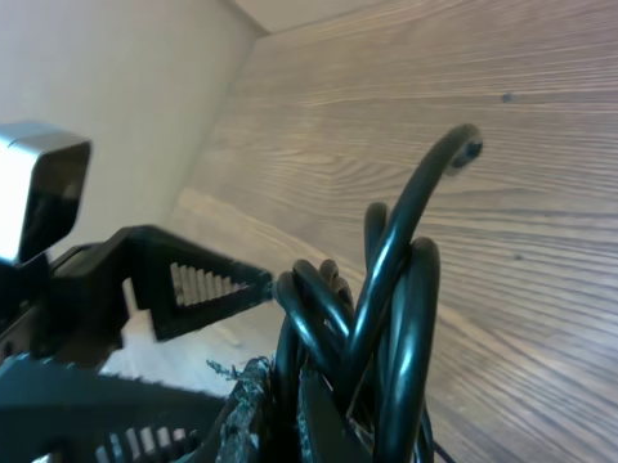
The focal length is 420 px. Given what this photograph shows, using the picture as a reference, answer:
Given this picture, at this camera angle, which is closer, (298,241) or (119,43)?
(298,241)

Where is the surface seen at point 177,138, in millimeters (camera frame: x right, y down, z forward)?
(-294, -208, 918)

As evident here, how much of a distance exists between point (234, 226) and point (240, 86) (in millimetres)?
383

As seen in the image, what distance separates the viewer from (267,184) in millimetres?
673

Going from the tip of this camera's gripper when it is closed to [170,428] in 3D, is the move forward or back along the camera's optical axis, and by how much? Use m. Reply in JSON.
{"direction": "forward", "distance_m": 0.027}

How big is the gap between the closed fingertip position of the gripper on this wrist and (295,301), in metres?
0.019

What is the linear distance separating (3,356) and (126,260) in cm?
7.7

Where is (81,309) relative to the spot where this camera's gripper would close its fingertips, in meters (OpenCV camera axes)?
(-0.092, -0.001, 0.078)

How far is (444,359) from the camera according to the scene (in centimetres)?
35.6

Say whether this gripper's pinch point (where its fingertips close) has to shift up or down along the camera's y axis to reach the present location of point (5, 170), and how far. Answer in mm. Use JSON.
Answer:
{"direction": "up", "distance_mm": 54}

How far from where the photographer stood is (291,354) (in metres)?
0.094

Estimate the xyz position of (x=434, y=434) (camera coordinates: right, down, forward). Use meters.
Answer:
(0.101, 0.163, 0.339)

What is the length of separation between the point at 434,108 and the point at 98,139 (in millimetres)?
671

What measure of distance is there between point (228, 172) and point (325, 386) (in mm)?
748

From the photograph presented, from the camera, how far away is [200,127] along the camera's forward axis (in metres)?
0.942

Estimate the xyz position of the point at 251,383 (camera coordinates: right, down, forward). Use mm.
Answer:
(-11, 29, 78)

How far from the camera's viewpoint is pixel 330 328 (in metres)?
0.097

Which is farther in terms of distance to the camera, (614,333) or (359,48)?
(359,48)

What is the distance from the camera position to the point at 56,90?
76.5 centimetres

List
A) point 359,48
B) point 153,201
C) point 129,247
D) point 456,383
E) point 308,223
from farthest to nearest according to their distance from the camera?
point 153,201
point 359,48
point 308,223
point 456,383
point 129,247

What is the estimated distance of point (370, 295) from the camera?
0.291 feet

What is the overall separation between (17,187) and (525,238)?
34.6 centimetres

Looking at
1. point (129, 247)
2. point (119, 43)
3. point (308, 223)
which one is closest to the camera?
point (129, 247)

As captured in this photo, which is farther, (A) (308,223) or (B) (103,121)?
(B) (103,121)

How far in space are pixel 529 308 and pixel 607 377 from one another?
6.5 centimetres

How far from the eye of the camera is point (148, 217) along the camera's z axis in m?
0.922

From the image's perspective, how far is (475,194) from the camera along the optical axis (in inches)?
15.47
